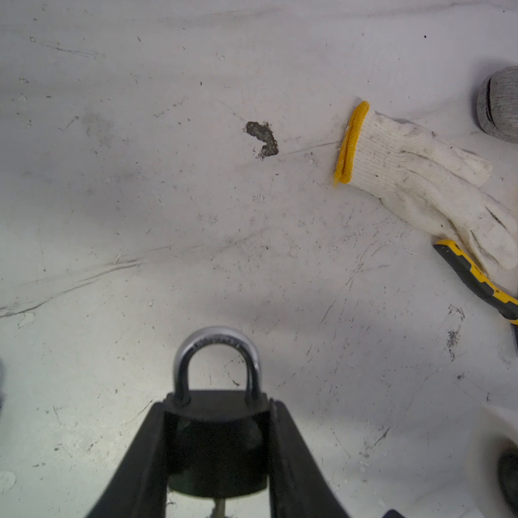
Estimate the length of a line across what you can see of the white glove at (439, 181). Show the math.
Actual size: about 7.9 cm
Opposite edges: (413, 225), (460, 149)
Size in the image = sqrt((460 - 413)^2 + (225 - 149)^2) = 89 px
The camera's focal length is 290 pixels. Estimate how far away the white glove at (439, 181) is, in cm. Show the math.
Depth = focal length * actual size / size in the image = 290 * 7.9 / 89 = 25.7 cm
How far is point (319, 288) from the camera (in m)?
0.240
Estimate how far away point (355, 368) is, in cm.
24.8
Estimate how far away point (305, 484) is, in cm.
6.2
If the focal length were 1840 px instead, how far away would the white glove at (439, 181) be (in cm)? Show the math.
Depth = focal length * actual size / size in the image = 1840 * 7.9 / 89 = 163.3 cm
